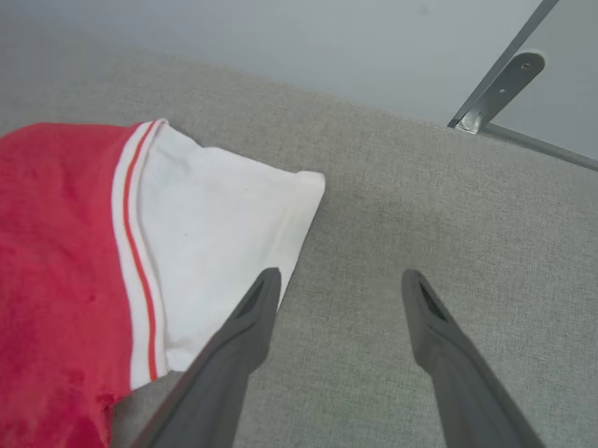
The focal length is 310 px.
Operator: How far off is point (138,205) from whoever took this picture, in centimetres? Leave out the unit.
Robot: 20.4
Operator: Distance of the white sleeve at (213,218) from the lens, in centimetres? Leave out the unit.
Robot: 20.7
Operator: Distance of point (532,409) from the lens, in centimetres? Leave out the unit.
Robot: 18.2
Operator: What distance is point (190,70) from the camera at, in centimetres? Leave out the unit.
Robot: 25.2
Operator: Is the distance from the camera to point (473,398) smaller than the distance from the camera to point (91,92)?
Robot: yes
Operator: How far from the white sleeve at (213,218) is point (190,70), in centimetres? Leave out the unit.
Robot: 12.9
